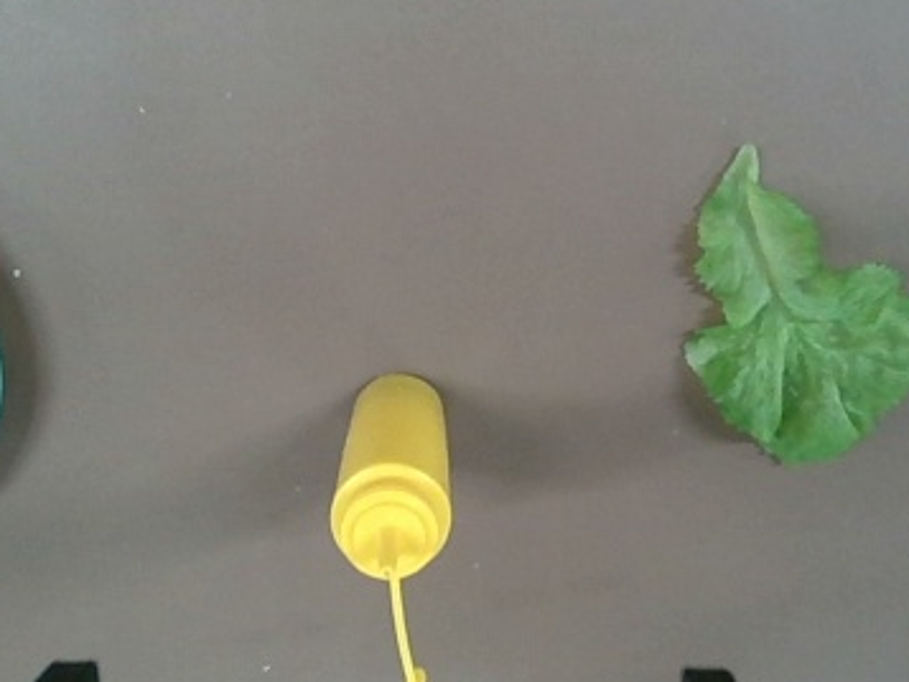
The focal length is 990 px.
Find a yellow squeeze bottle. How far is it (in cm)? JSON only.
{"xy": [393, 500], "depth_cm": 37.7}
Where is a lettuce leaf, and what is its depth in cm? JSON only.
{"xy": [818, 352], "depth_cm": 51.3}
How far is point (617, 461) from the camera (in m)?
0.536
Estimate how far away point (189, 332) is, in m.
0.509
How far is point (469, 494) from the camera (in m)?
0.538
